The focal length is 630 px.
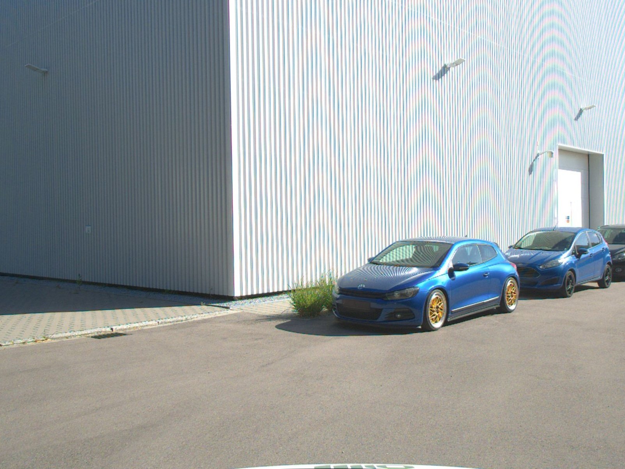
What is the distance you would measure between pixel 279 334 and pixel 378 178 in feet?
25.7

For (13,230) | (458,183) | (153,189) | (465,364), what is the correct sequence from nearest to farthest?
(465,364) → (153,189) → (458,183) → (13,230)

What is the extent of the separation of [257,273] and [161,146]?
12.6 ft

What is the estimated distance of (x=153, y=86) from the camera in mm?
14993

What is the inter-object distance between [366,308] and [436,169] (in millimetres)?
9776

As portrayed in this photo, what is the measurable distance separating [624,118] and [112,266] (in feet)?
83.0

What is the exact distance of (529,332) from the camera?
9.56 m

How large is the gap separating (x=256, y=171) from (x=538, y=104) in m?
14.2

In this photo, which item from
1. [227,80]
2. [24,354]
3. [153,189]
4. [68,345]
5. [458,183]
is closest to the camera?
[24,354]

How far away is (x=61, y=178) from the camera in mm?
18395

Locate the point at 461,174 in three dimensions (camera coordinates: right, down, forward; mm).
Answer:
(4622, -1766, 19388)

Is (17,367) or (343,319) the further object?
(343,319)

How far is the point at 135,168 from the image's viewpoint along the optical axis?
51.1ft

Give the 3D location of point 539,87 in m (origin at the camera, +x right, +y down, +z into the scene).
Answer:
(8.49, -5.25, 23.37)

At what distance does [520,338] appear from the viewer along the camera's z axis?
9.05 metres

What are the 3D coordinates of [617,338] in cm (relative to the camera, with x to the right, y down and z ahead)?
(442, 144, 902)

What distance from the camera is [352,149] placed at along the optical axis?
15.7m

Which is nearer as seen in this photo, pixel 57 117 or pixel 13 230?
pixel 57 117

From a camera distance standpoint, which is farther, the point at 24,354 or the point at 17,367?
the point at 24,354

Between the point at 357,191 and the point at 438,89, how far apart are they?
4.77 m

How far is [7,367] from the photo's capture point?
7.45 metres

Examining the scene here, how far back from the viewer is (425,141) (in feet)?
59.1

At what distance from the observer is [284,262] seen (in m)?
14.0
